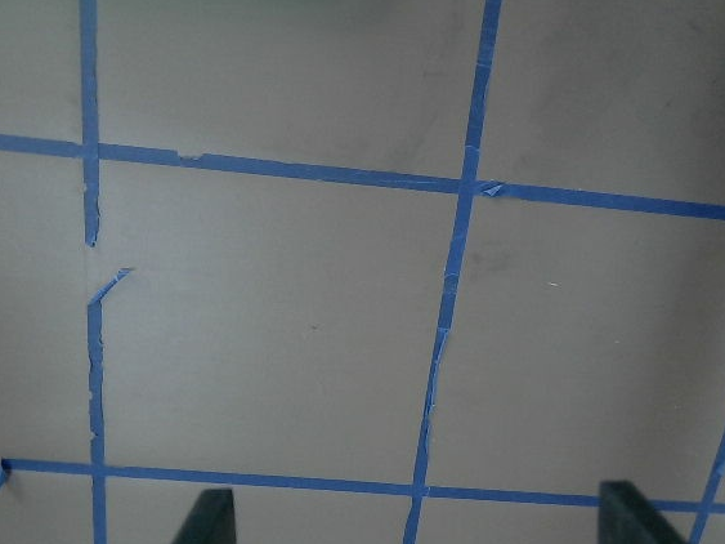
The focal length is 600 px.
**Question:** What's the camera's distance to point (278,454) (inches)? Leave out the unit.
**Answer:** 17.5

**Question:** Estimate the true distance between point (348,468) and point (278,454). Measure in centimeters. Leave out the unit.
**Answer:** 5.4

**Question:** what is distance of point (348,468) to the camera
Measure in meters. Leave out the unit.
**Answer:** 0.450

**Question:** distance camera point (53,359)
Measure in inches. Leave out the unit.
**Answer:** 16.4

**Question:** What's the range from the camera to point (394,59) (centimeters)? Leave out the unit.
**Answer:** 36.9

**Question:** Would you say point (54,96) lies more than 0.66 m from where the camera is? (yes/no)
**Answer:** No.

